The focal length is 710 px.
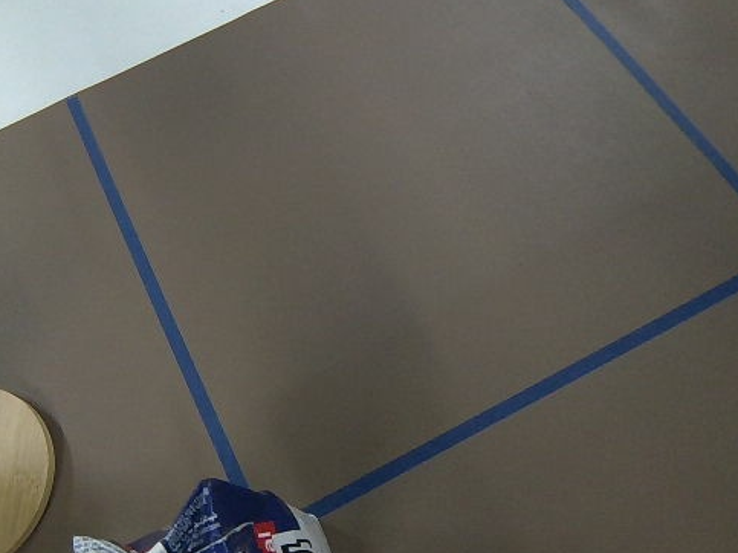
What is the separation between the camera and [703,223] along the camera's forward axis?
1.648 feet

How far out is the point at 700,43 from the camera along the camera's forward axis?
1.857 feet

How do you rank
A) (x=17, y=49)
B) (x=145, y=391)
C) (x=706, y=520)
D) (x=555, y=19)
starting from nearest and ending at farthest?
(x=706, y=520), (x=145, y=391), (x=555, y=19), (x=17, y=49)

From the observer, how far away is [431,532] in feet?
1.406

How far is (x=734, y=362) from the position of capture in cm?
46.0

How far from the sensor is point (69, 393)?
0.482 metres

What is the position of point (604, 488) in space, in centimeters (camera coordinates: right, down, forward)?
(14.3, 12.9, 43.3)

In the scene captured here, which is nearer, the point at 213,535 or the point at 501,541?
the point at 213,535

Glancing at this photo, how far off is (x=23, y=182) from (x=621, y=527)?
0.499 m

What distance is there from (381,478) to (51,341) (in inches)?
10.06

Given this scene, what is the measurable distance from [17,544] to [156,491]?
3.56 inches

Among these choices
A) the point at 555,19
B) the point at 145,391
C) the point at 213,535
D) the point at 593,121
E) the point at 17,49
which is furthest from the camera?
the point at 17,49

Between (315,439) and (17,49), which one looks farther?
(17,49)

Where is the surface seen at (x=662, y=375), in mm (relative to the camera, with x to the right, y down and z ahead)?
(187, 63, 460)

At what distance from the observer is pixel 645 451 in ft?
1.445

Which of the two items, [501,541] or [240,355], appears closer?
[501,541]

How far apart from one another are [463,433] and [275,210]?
21.4 cm

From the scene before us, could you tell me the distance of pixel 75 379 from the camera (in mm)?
486

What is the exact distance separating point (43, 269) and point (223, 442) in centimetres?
19.9

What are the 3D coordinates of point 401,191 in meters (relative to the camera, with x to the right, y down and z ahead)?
(0.024, -0.063, 0.530)

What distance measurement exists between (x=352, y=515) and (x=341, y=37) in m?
0.381

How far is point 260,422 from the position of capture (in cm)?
46.5

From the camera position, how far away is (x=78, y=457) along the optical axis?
46.2 centimetres
